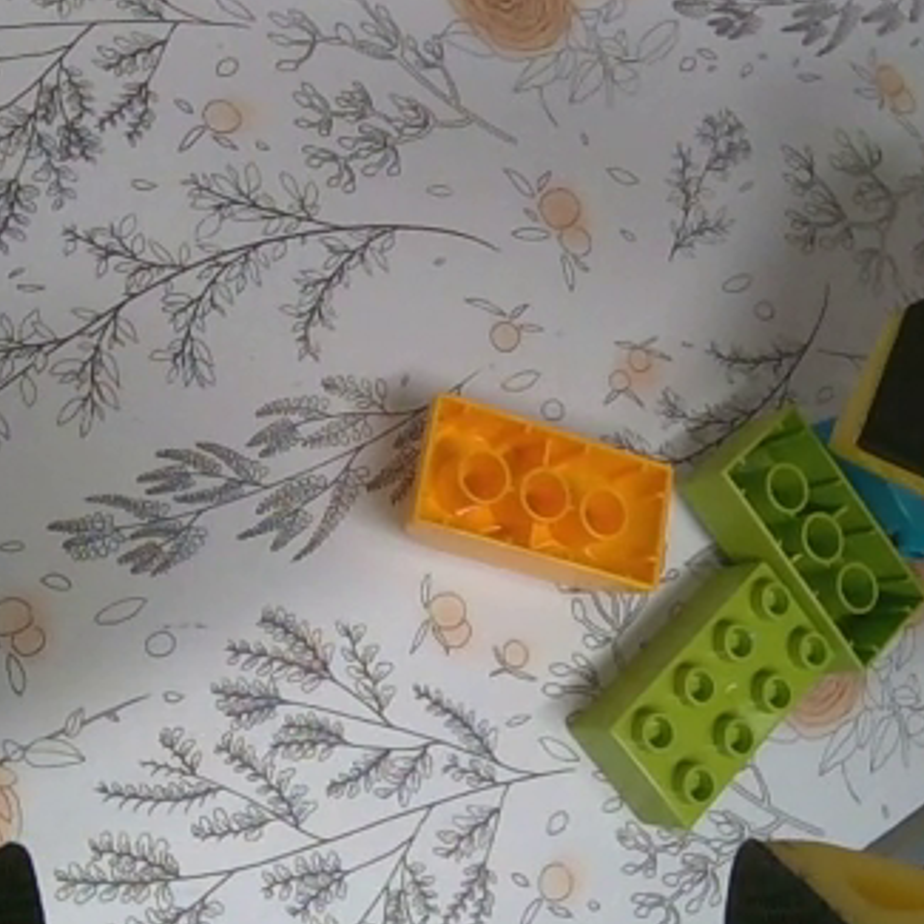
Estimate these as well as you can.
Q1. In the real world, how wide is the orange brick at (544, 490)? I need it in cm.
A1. 3.4cm

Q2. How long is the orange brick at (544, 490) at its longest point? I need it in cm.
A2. 6.2cm

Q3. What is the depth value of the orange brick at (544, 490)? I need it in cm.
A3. 26.4cm

